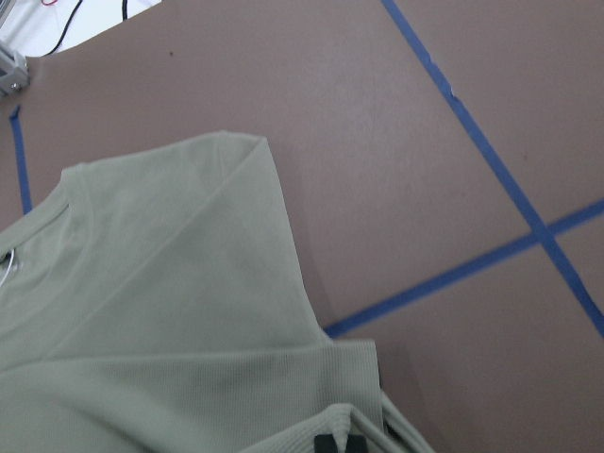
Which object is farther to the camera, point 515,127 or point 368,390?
point 515,127

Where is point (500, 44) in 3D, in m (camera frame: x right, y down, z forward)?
(0.170, -0.155, 0.375)

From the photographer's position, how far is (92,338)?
361 millimetres

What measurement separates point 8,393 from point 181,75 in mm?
326

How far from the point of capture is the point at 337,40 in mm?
415

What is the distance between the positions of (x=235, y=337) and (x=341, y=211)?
0.129 metres

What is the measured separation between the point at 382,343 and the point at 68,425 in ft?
0.825

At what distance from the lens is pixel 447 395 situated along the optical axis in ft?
0.960

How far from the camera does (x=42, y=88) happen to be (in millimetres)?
478

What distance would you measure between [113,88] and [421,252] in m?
0.354

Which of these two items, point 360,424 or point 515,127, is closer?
point 360,424

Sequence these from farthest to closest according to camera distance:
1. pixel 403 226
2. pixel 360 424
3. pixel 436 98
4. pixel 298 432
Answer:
pixel 436 98 > pixel 403 226 > pixel 360 424 > pixel 298 432

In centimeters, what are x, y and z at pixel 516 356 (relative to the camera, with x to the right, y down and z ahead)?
(14.3, 8.8, 29.2)

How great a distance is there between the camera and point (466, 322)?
30.6cm

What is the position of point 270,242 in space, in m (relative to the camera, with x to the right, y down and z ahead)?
(-0.027, 0.014, 0.356)

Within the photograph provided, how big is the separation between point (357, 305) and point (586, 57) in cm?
27.6

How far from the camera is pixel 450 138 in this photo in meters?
0.356

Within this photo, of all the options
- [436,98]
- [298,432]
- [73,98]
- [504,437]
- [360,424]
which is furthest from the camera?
[73,98]

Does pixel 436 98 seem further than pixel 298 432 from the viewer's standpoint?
Yes

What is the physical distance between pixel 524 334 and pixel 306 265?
0.529ft

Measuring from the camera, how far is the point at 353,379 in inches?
11.71

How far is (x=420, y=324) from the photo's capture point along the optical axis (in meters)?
0.312

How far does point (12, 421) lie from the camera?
1.149 feet
